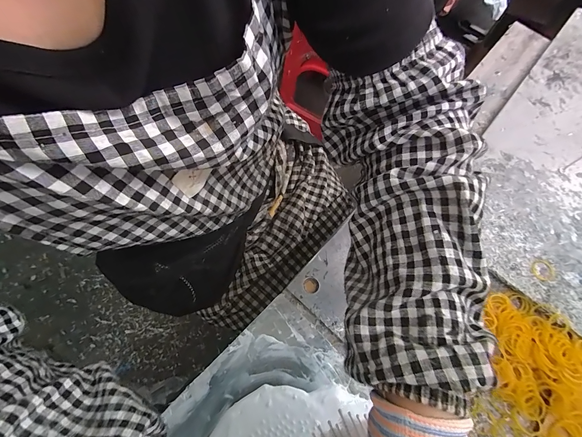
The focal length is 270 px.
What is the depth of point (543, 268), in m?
0.372
